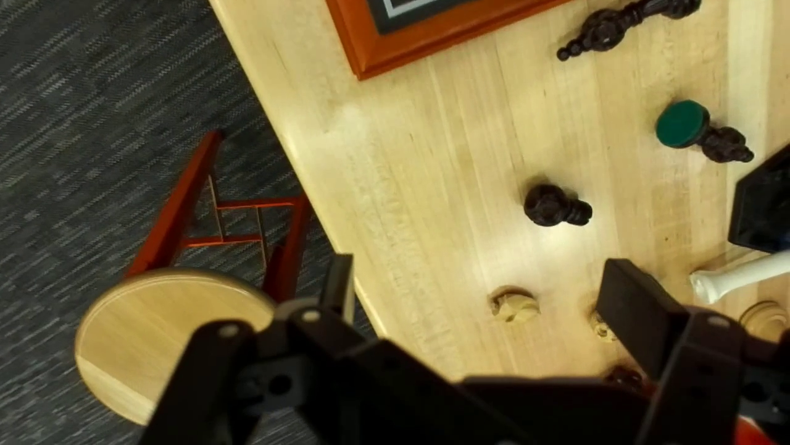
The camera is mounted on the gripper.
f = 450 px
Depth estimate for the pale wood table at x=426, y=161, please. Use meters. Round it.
0.27 meters, roughly.

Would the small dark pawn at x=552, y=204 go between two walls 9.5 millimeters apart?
no

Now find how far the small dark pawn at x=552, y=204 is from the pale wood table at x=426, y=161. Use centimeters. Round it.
About 8 centimeters.

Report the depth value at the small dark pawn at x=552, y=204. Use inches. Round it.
Maybe 11 inches.

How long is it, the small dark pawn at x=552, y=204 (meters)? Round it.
Best guess, 0.04 meters.

